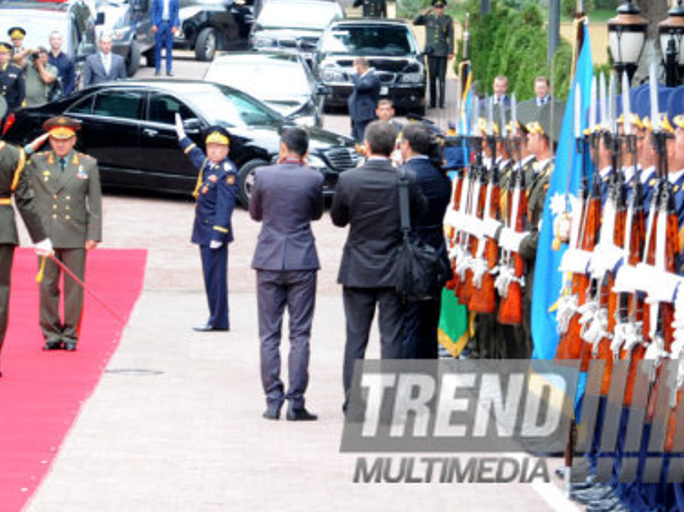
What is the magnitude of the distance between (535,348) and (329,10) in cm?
3185

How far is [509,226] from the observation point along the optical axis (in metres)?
12.8

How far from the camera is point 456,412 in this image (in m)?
13.5

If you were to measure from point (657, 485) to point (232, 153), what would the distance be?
55.8ft

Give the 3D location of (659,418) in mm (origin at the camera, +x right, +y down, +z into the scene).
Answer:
(1348, 690, 8770)

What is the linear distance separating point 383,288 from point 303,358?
0.80 metres

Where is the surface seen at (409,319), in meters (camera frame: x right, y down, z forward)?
(0.42, 0.40, 12.88)

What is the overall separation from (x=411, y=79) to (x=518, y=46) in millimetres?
2812

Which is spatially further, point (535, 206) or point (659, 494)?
point (535, 206)

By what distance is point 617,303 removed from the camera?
9401 millimetres

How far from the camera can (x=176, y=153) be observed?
87.7ft

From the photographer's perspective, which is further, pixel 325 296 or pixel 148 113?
pixel 148 113

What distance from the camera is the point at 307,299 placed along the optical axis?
13255 millimetres

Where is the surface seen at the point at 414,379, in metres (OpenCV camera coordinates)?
(0.47, 0.80, 13.28)

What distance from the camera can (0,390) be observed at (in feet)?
45.9

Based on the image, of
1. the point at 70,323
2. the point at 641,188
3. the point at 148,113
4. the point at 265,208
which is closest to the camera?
the point at 641,188

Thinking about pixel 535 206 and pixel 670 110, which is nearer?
pixel 670 110

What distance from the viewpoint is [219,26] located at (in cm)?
4705

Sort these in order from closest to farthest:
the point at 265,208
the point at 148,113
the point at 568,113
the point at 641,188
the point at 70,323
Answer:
1. the point at 641,188
2. the point at 568,113
3. the point at 265,208
4. the point at 70,323
5. the point at 148,113

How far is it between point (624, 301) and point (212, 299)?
8830 mm

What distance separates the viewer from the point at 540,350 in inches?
437

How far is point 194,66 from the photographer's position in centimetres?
4546

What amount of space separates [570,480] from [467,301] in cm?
267
